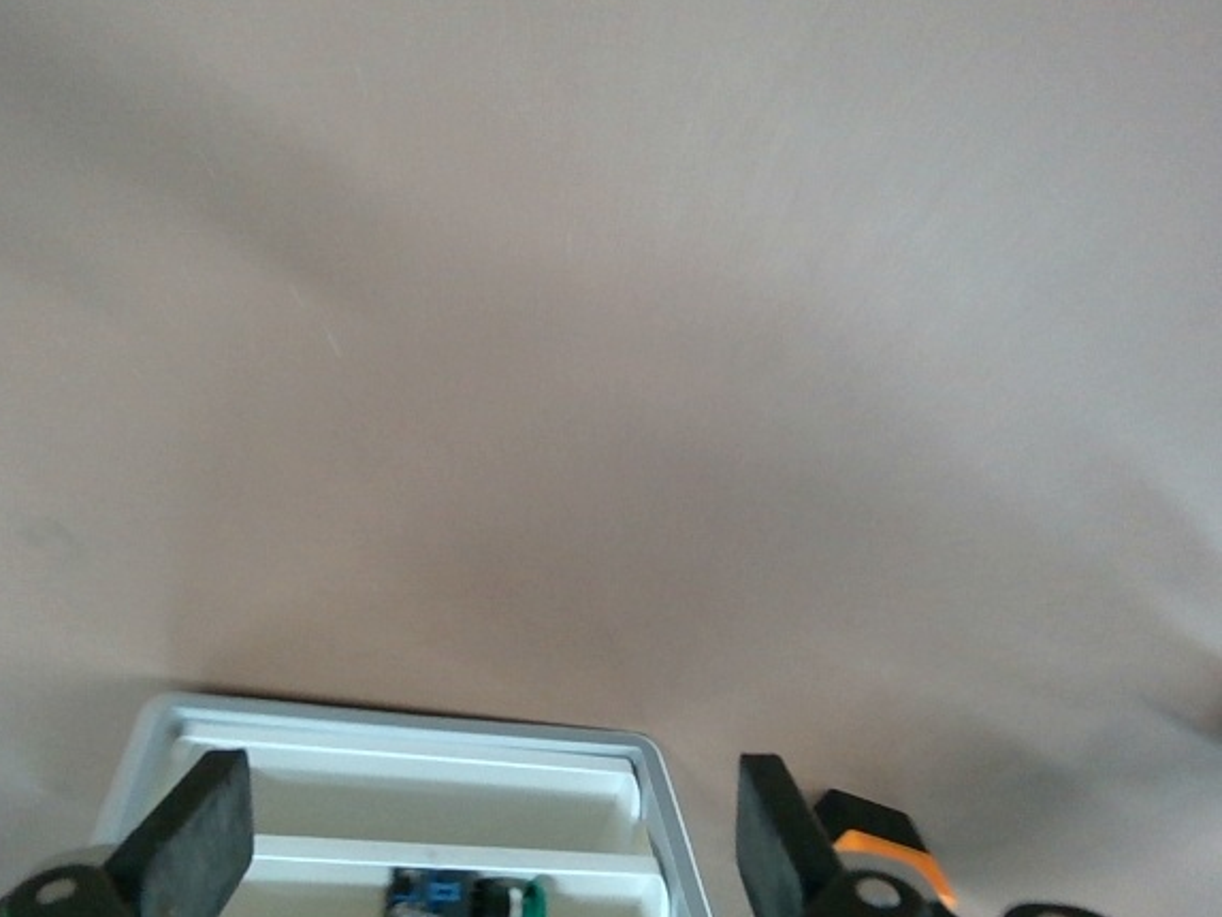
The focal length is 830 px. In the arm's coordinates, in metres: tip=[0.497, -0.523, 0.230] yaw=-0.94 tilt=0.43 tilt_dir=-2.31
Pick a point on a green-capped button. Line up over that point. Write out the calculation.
Green-capped button: pixel (476, 915)
Spot straight below the gripper: (473, 373)
Gap right in the image ~ -0.014 m
Gap up in the image ~ -0.234 m
Image right, in the arm's axes = (cos(yaw), sin(yaw)) = (cos(-0.94), sin(-0.94)) = (0.590, -0.808)
Image up, in the arm's axes = (-sin(yaw), cos(yaw)) = (0.808, 0.590)
Move = gap right * image right + gap up * image up = -0.014 * (0.590, -0.808) + (-0.234) * (0.808, 0.590) = (-0.197, -0.127) m
Target = tip + move = (0.497, -0.523) + (-0.197, -0.127) = (0.300, -0.650) m
Length of the move = sqrt((-0.197)**2 + (-0.127)**2) = 0.234 m
Already lined up (within 0.02 m)? 0.234 >= 0.02, so no
